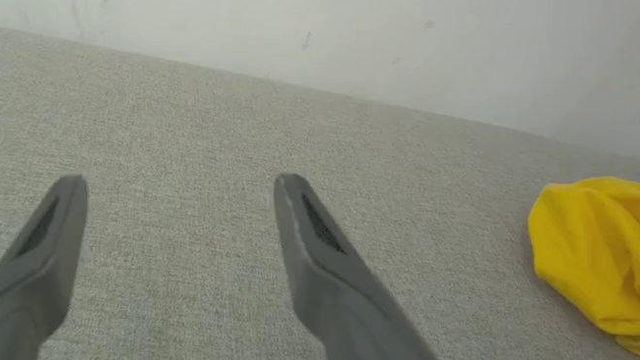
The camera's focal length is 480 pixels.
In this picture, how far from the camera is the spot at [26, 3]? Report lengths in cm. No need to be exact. That's 46 centimeters.
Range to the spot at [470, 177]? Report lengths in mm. 360 millimeters.
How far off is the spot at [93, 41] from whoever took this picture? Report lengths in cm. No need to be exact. It's 51 centimeters away.
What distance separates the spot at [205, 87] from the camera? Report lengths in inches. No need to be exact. That's 14 inches.
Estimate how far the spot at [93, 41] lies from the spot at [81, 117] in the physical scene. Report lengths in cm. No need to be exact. Best guess: 29 centimeters.
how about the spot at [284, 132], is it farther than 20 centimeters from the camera yes
